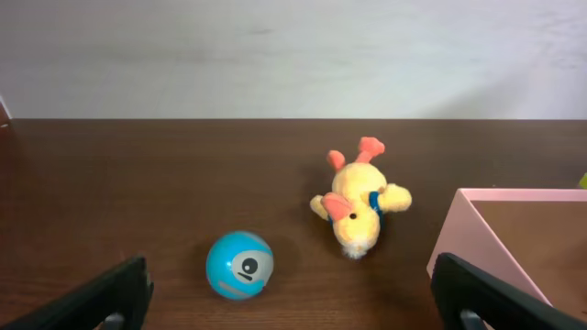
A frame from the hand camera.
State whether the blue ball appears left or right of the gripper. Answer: Left, I think.
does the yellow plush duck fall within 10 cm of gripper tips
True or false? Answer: False
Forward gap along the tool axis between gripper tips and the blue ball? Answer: That'd be 11 cm.
